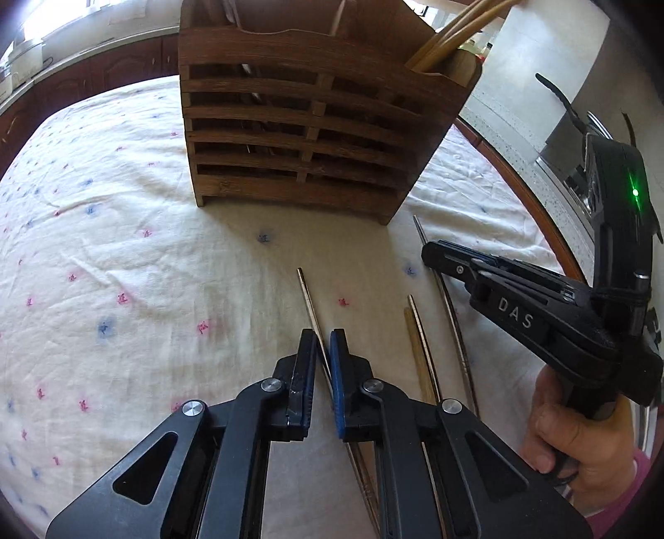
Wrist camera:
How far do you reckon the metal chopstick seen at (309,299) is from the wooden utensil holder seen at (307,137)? 8.7 centimetres
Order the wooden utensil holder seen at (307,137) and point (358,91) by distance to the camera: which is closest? point (358,91)
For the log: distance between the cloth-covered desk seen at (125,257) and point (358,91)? 15.8 centimetres
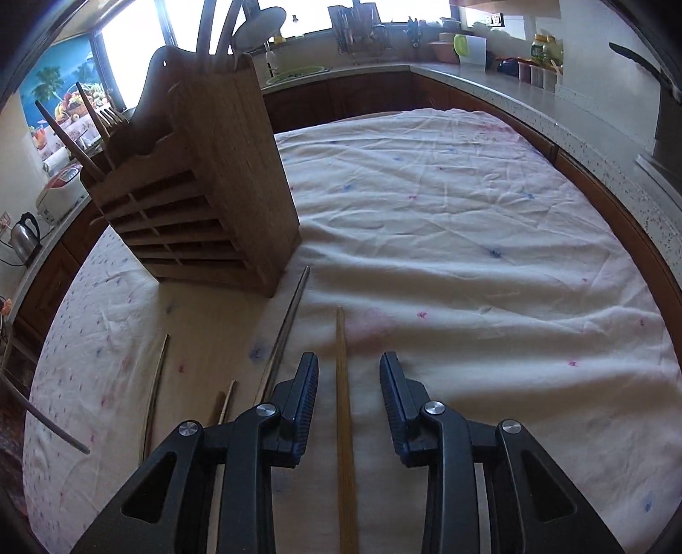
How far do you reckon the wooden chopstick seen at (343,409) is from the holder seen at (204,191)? 12.2 centimetres
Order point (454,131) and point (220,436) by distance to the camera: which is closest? point (220,436)
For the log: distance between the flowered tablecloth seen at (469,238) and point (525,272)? 4.7 centimetres
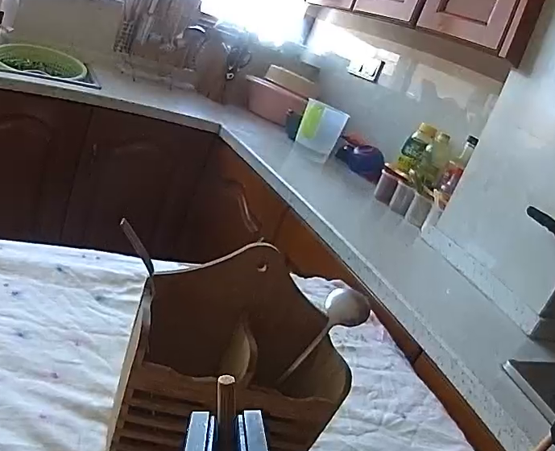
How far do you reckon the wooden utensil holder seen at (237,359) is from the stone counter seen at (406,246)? 74.2 centimetres
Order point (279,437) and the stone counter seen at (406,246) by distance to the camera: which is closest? point (279,437)
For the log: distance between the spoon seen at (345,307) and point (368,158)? 117.6 centimetres
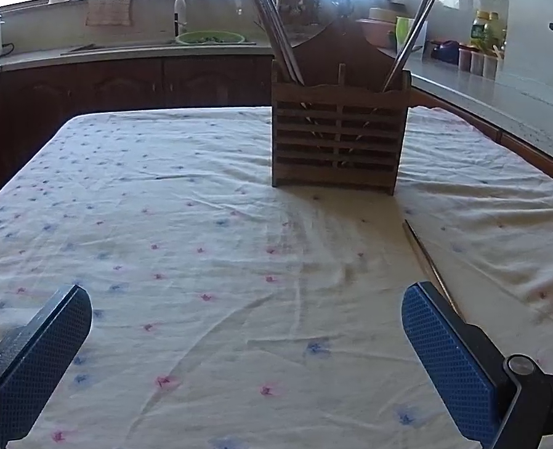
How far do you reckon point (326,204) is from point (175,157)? 21.6 centimetres
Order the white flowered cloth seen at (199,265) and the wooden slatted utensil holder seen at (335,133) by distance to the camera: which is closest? the white flowered cloth
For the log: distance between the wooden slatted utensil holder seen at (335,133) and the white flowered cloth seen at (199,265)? 20.0 centimetres
